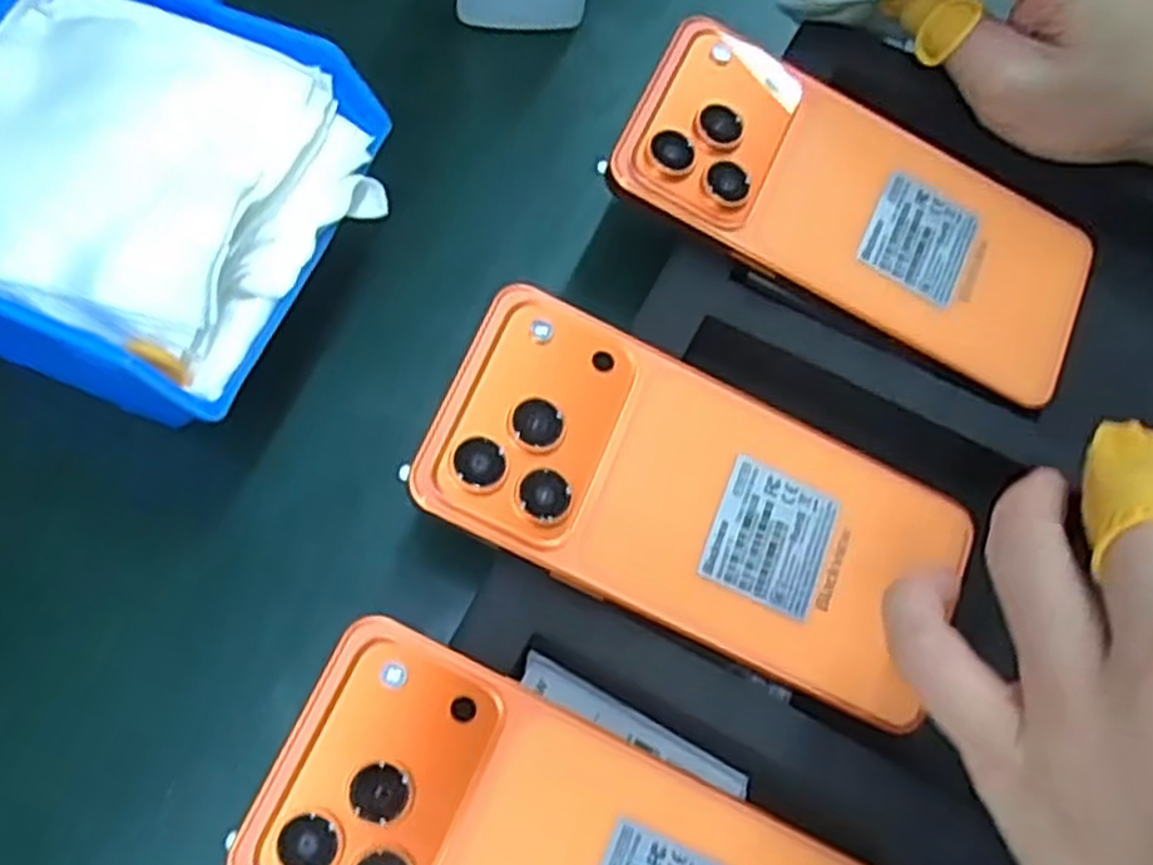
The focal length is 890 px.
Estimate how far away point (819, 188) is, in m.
0.288
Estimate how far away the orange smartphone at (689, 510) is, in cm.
25.8
